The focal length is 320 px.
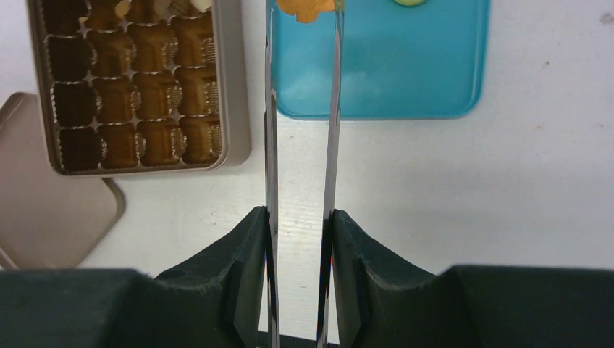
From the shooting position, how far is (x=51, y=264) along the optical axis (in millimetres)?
374

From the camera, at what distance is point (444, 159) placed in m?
0.284

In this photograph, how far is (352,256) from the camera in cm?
8.8

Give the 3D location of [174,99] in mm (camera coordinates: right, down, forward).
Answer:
(-127, -72, 306)

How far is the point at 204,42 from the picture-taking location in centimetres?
30.6

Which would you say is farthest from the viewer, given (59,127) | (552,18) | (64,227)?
(64,227)

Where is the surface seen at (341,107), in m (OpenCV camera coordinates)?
(0.035, -0.062, 0.296)

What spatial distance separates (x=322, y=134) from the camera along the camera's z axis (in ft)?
0.992

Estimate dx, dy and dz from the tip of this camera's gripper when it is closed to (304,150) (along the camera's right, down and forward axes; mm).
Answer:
(3, -41, 158)

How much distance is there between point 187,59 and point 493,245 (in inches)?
13.22

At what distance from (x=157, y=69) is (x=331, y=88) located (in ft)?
0.552

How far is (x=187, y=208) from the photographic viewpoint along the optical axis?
336 mm

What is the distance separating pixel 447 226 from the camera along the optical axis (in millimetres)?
289

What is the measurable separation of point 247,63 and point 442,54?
18.1cm

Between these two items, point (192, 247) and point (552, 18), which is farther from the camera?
point (192, 247)

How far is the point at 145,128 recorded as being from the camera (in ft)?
1.040

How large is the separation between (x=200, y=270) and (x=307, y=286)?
264 mm

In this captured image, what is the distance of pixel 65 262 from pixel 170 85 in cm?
25.4

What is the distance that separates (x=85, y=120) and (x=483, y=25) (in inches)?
15.25

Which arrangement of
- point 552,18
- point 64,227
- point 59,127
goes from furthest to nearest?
point 64,227 > point 59,127 > point 552,18

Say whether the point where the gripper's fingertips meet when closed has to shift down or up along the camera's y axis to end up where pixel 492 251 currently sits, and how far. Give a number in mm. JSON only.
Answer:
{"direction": "down", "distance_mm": 53}

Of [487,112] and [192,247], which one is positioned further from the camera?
[192,247]

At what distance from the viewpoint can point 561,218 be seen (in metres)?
0.271

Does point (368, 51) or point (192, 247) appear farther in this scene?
point (192, 247)

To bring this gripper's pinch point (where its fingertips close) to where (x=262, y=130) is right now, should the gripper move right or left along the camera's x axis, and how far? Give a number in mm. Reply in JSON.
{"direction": "left", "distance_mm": 39}

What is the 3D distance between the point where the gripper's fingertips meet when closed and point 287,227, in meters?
0.173

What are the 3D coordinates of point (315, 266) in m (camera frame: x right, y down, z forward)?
(0.011, 0.093, 0.317)
